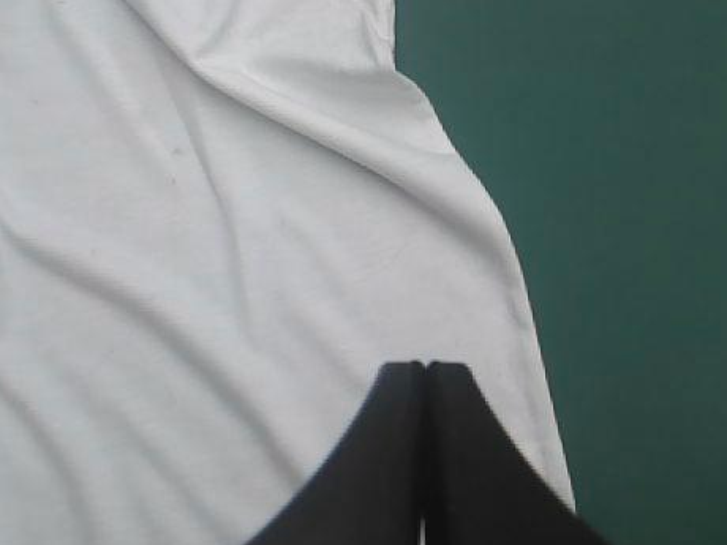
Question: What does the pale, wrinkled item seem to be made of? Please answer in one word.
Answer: Fabric

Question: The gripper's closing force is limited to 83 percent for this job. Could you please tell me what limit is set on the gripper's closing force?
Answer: The closing force is limited to 83 percent.

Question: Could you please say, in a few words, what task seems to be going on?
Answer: Handling or folding a garment

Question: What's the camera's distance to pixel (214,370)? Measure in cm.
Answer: 35.8 cm

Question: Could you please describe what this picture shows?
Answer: A wrinkled piece of white fabric lies on a dark green surface, with the dark tips of a gripper visible at the bottom edge.

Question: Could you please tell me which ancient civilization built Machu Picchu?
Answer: The Inca civilization

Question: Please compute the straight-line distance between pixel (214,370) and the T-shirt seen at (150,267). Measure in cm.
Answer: 5.6 cm

